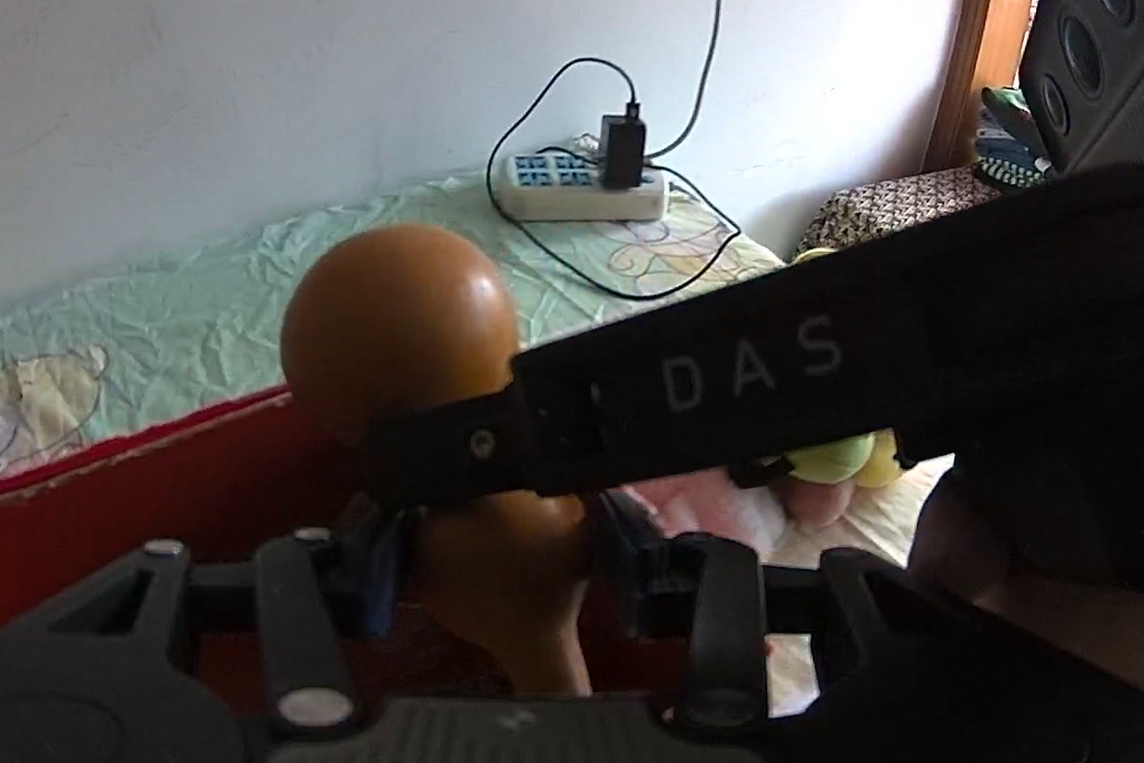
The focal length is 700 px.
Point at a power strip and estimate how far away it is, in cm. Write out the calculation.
Pixel: (538, 186)
Edges: (497, 187), (668, 187)
Size in the image = 668 - 497 = 171 px
True size ≈ 16.8 cm
Distance = focal length * true size / size in the image = 700 * 16.8 / 171 = 68.8 cm
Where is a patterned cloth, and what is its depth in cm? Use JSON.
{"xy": [870, 211], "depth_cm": 103.3}
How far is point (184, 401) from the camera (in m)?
0.449
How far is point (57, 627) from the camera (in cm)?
6.7
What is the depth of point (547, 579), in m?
0.123
